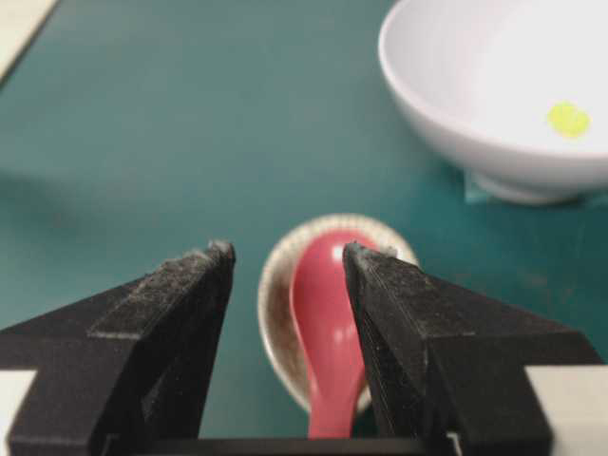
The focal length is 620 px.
Estimate depth: the spot at pixel [468, 361]. Roughly is fine.
=> ~8 centimetres
depth check: the spot at pixel [527, 412] vs the spot at pixel [155, 68], which is farther
=> The spot at pixel [155, 68]
Is the spot at pixel [275, 121] less than 20 centimetres away from where the picture was taken?
=> No
For the spot at pixel [311, 129] and the spot at pixel [572, 152], which is farther from the camera?
=> The spot at pixel [311, 129]
the depth at the spot at pixel [20, 389]? Roughly is fine.
=> ~8 centimetres
